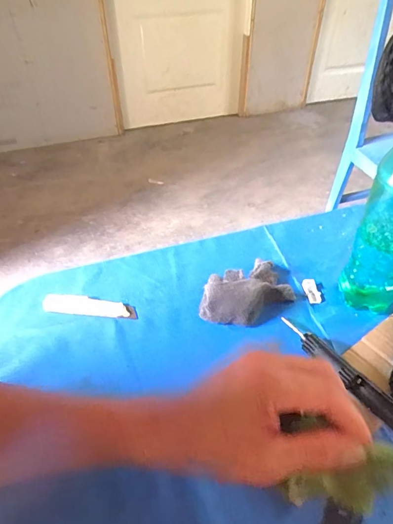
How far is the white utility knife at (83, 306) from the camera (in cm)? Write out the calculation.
Edges: (42, 302), (135, 310)
True size parallel to the image plane ≈ 10.8 cm
Apparent size = √((135 - 42)² + (310 - 302)²) = 93 px
Focal length ≈ 380 px
Distance from the camera = focal length · true size / apparent size = 380 · 10.8 / 93 = 44.1 cm
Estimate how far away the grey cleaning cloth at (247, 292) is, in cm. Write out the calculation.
Edges: (199, 316), (289, 284)
True size parallel to the image plane ≈ 10.9 cm
Apparent size = √((289 - 199)² + (316 - 284)²) = 96 px
Distance from the camera = focal length · true size / apparent size = 380 · 10.9 / 96 = 43.1 cm
